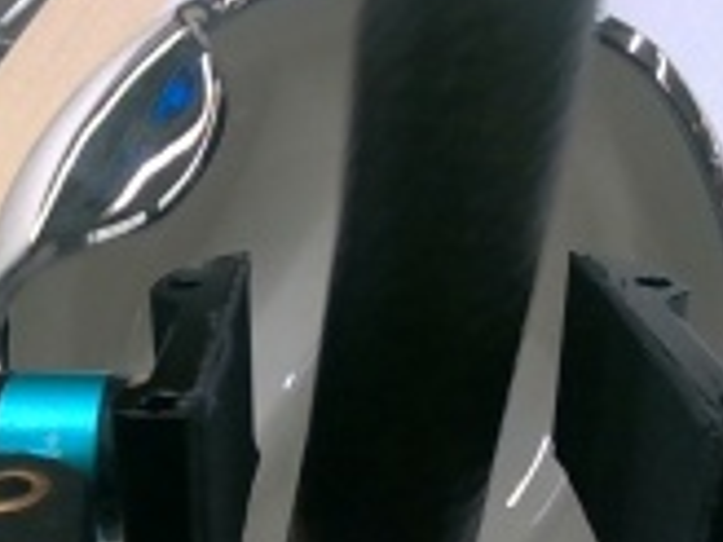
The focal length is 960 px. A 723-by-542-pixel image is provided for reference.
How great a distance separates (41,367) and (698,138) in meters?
0.114

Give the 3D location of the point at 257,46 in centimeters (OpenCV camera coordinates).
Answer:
(-1.9, -4.1, 18.0)

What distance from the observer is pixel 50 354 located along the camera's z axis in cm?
15.5

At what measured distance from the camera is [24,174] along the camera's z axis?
147 millimetres

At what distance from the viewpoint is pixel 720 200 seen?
16.2 centimetres

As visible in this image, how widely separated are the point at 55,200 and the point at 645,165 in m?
0.100

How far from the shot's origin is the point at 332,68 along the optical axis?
0.195 metres

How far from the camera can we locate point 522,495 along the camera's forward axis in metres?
0.214

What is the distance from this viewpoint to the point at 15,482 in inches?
2.86

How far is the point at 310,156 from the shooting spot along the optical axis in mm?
213

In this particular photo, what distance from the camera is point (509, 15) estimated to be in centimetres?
8.4

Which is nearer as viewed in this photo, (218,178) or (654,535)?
(654,535)

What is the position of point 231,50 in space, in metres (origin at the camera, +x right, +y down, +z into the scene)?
(-0.024, -0.040, 0.175)

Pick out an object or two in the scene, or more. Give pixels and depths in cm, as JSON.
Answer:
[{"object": "chrome-rimmed mirrored dish", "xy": [689, 213], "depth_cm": 16.7}, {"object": "black textured rod", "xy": [429, 345], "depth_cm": 8.9}]

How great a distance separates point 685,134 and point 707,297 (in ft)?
0.090

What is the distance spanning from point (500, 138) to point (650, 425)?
3.0 centimetres
